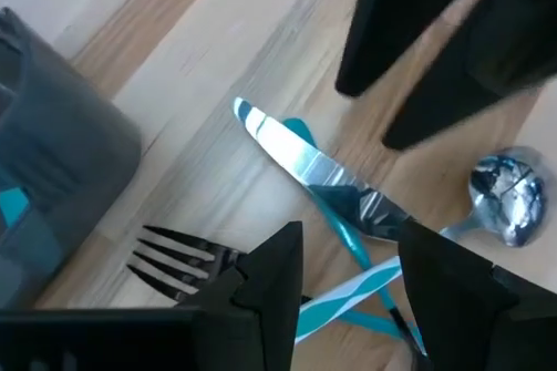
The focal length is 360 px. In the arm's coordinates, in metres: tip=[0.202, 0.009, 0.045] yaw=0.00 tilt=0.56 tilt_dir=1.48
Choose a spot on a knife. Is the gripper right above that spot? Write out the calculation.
Knife: at (316, 177)
Going straight down, the gripper lands at: (334, 242)
Gap right in the image ≈ -0.009 m
Gap up in the image ≈ 0.028 m
Image right, in the arm's axes = (cos(yaw), sin(yaw)) = (cos(0.00), sin(0.00)) = (1.000, 0.000)
Image up, in the arm's axes = (-sin(yaw), cos(yaw)) = (0.000, 1.000)
Move = gap right × image right + gap up × image up = -0.009 × (1.000, 0.000) + 0.028 × (0.000, 1.000) = (-0.009, 0.028) m
Target = tip + move = (0.202, 0.009) + (-0.009, 0.028) = (0.193, 0.037) m
Distance to move = √((-0.009)² + 0.028²) = 0.029 m
Lined up (within 0.02 m)? 0.029 ≥ 0.02, so no
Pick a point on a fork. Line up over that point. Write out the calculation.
Fork: at (183, 254)
Going straight down, the gripper lands at: (334, 242)
Gap right in the image ≈ -0.068 m
Gap up in the image ≈ -0.005 m
Image right, in the arm's axes = (cos(yaw), sin(yaw)) = (cos(0.00), sin(0.00)) = (1.000, 0.000)
Image up, in the arm's axes = (-sin(yaw), cos(yaw)) = (0.000, 1.000)
Move = gap right × image right + gap up × image up = -0.068 × (1.000, 0.000) + (-0.005) × (0.000, 1.000) = (-0.068, -0.005) m
Target = tip + move = (0.202, 0.009) + (-0.068, -0.005) = (0.134, 0.004) m
Distance to move = √((-0.068)² + (-0.005)²) = 0.068 m
Lined up before moving (within 0.02 m)? 0.068 ≥ 0.02, so no
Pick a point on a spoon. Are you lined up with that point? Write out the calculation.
Spoon: at (511, 194)
Going straight down, the gripper lands at: (334, 242)
Gap right in the image ≈ 0.079 m
Gap up in the image ≈ 0.021 m
Image right, in the arm's axes = (cos(yaw), sin(yaw)) = (cos(0.00), sin(0.00)) = (1.000, 0.000)
Image up, in the arm's axes = (-sin(yaw), cos(yaw)) = (0.000, 1.000)
Move = gap right × image right + gap up × image up = 0.079 × (1.000, 0.000) + 0.021 × (0.000, 1.000) = (0.079, 0.021) m
Target = tip + move = (0.202, 0.009) + (0.079, 0.021) = (0.281, 0.030) m
Distance to move = √(0.079² + 0.021²) = 0.082 m
Lined up (within 0.02 m)? 0.082 ≥ 0.02, so no
